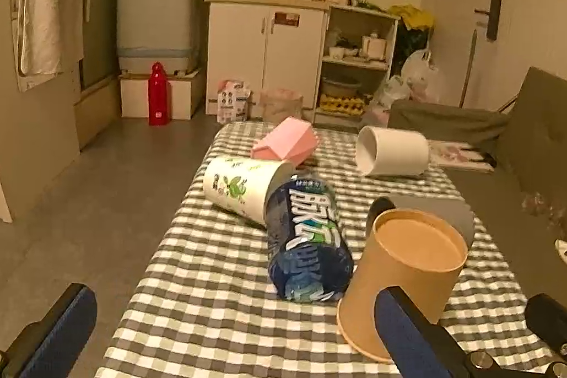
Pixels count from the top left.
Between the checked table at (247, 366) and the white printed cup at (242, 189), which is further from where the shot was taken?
the white printed cup
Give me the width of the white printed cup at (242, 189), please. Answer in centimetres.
5.9 centimetres
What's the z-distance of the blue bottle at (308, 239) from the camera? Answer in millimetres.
236 millimetres
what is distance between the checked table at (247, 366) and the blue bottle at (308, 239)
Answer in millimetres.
99 millimetres
